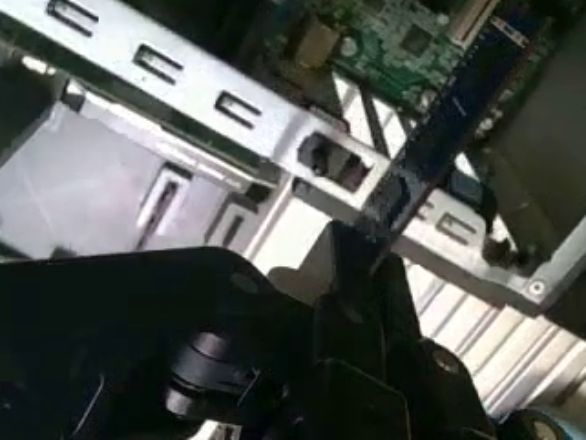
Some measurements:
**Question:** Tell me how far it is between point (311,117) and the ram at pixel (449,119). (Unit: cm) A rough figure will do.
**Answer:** 6

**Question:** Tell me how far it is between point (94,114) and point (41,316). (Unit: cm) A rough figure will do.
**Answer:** 21

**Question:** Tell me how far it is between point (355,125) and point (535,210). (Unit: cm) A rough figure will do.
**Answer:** 8

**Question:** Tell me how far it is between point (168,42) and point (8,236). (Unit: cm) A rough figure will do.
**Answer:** 24

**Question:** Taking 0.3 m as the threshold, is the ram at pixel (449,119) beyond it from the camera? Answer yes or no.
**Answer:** No

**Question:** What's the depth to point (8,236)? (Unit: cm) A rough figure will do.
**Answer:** 39

